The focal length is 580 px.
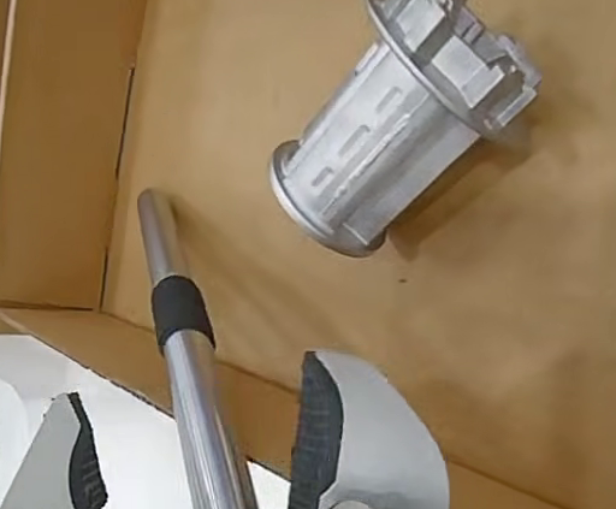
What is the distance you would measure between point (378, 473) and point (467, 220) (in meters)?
0.11

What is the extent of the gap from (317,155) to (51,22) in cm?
18.1

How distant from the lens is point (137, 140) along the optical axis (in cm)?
30.9

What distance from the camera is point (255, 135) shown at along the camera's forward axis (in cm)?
25.5

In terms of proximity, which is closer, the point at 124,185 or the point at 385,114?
the point at 385,114

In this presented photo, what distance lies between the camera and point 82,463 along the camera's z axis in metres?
0.10

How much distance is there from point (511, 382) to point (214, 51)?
19.6 centimetres

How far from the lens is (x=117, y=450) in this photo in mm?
302

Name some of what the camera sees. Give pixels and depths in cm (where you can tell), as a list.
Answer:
- housing (406, 112): 15.5 cm
- rod (206, 465)

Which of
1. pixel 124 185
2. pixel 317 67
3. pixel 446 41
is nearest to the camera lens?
pixel 446 41

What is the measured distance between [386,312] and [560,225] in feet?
0.20

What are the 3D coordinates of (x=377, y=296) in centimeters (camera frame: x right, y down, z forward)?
(2.1, 1.5, 20.3)

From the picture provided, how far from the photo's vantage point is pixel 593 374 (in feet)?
0.50

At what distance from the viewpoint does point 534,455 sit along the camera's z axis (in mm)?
159

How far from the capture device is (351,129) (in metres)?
0.16

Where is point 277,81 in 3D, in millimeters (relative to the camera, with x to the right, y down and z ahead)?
(-16, -68, 249)

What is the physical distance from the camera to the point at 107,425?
0.31 metres

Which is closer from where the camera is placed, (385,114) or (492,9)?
(385,114)
